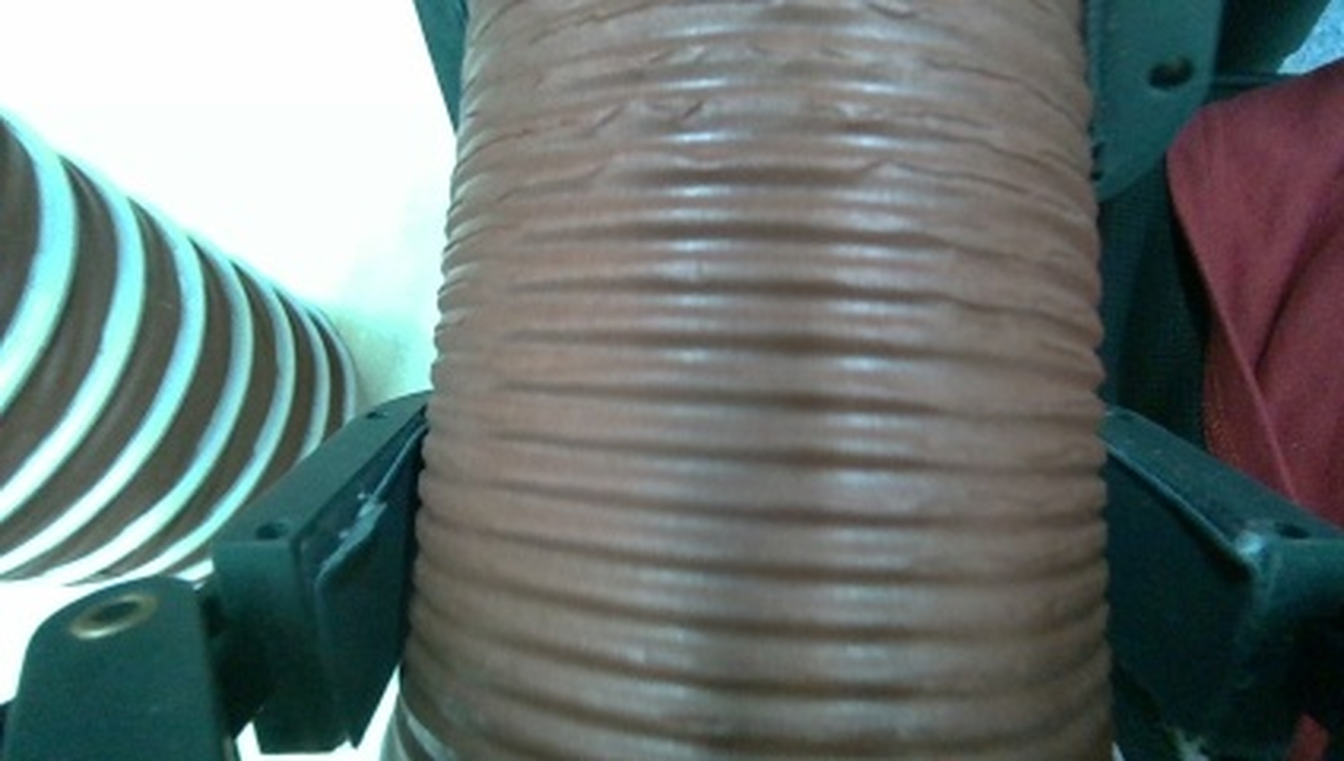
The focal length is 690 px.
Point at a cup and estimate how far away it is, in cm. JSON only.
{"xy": [759, 394], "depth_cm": 4.7}
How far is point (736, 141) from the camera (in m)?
0.048
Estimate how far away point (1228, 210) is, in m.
0.225
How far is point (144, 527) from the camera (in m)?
0.139
